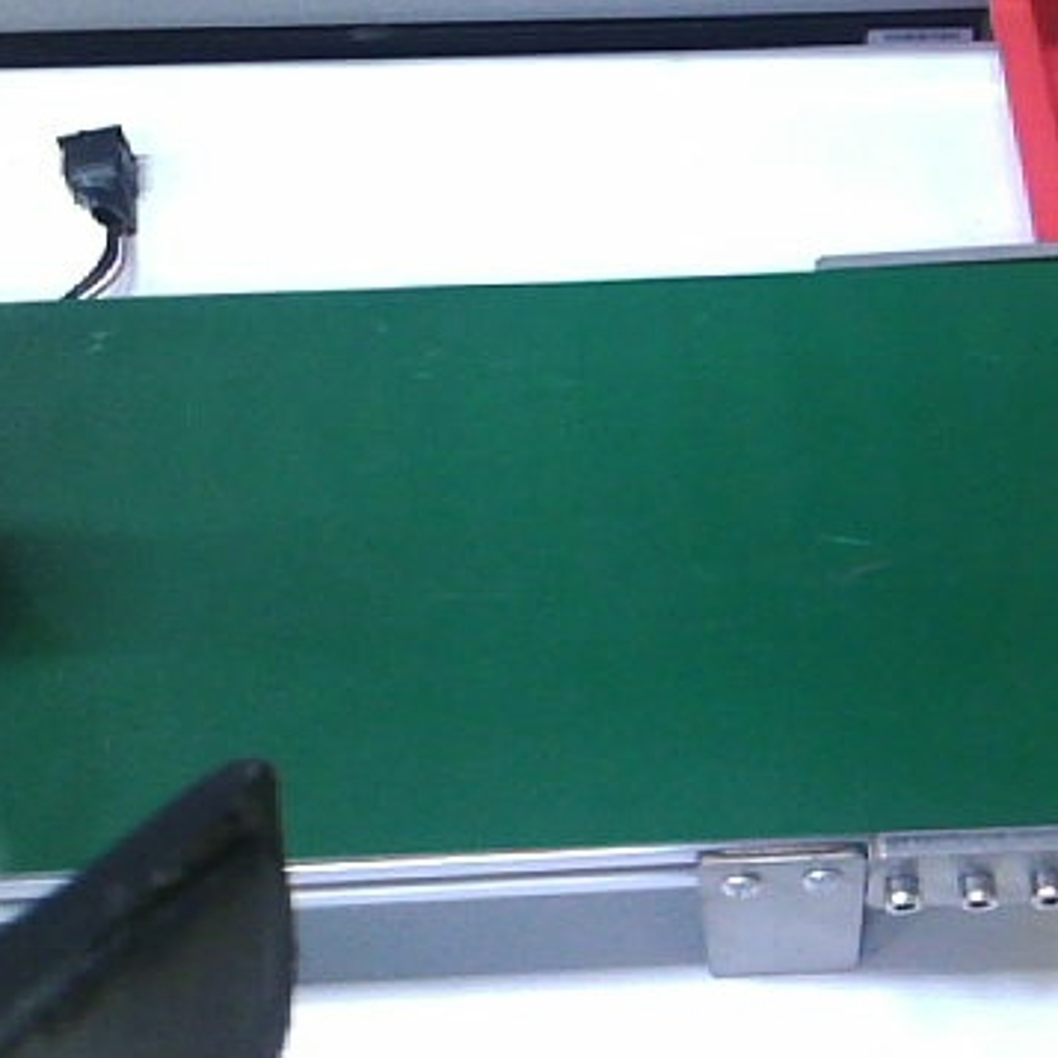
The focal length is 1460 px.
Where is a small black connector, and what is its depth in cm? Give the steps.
Position in the image: (102, 164)
Edge pixels: (93, 132), (112, 228)
Size in pixels = sqrt((112 - 93)^2 + (228 - 132)^2) = 98 px
True size: about 3.4 cm
Distance = focal length * true size / size in pixels = 1460 * 3.4 / 98 = 50.7 cm
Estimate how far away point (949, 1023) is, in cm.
32.6
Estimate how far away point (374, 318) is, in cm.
35.8
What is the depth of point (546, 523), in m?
0.323
